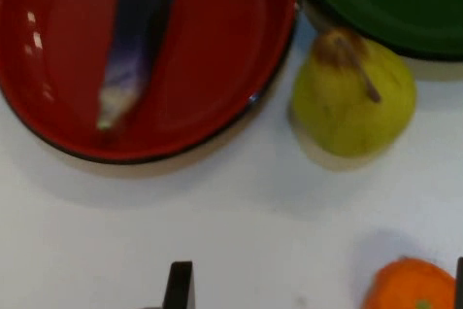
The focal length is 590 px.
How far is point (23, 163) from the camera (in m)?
0.470
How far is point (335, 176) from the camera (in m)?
0.408
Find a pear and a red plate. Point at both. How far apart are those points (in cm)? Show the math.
Pear: at (354, 89), depth ≈ 33.5 cm
Red plate: at (231, 23), depth ≈ 44.9 cm
Offset in the image plane ≈ 9.5 cm
Depth offset = 44.9 − 33.5 = 11.4 cm
Total distance = √(offset in the image plane² + depth offset²) = √(9.5² + 11.4²) = 14.8 cm
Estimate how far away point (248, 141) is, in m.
0.429
